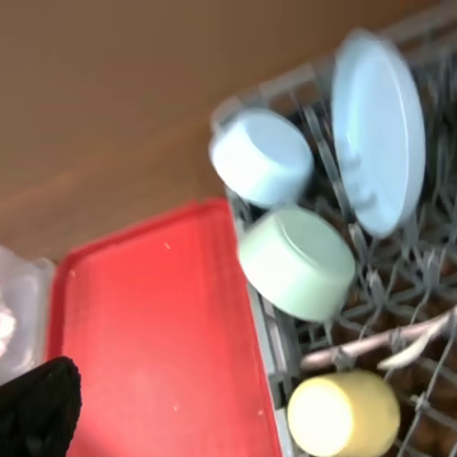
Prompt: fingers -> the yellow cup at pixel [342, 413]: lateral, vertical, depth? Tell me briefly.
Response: Estimate: 5.0 centimeters right, 18.3 centimeters down and 15.1 centimeters forward.

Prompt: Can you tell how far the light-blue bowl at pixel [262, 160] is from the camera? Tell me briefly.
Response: Looks like 43.2 centimeters.

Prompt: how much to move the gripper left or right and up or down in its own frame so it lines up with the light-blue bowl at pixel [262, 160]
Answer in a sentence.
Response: Aligning the claw with the light-blue bowl at pixel [262, 160] in the gripper frame takes 1.5 centimeters left and 4.4 centimeters down.

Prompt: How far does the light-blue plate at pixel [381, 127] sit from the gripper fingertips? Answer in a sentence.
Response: It's 37.3 centimeters.

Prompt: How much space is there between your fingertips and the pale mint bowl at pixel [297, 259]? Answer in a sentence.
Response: It measures 26.2 centimeters.

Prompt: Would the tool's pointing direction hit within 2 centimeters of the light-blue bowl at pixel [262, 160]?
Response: no

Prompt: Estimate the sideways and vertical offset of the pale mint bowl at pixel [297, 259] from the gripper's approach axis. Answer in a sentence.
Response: The in-plane displacement from the gripper axis to the pale mint bowl at pixel [297, 259] amounts to 1.9 centimeters right and 10.2 centimeters down.

